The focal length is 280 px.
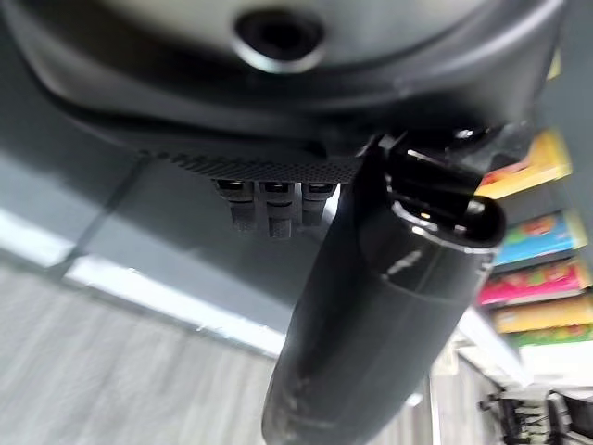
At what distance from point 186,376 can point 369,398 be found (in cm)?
69.2

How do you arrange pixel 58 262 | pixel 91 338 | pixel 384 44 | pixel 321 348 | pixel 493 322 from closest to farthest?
pixel 384 44 → pixel 321 348 → pixel 58 262 → pixel 91 338 → pixel 493 322

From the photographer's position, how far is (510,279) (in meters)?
0.577

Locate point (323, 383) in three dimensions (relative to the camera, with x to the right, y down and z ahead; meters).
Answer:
(0.003, 0.034, 0.065)

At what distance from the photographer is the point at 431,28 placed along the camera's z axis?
0.041m

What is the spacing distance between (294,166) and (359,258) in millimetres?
30

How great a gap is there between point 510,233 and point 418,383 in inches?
19.02

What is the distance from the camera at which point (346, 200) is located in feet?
0.210

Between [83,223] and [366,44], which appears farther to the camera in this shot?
[83,223]

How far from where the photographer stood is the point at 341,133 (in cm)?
5.6

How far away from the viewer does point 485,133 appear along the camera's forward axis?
0.054m

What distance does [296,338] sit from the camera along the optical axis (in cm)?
7.2

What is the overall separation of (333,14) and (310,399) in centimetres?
7.6

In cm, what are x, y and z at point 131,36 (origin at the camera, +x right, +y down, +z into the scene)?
(-2.8, -3.1, 4.4)

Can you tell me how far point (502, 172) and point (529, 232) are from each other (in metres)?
0.160

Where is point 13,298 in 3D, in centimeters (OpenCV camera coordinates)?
(-49.5, 10.7, 46.5)

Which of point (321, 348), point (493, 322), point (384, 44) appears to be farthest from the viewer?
point (493, 322)

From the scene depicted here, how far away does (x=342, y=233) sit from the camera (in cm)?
6.2

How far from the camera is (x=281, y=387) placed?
74 millimetres

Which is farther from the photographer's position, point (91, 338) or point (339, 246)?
point (91, 338)

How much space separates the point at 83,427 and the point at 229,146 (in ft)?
2.182

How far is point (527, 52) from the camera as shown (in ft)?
0.140

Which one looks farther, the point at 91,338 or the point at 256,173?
the point at 91,338
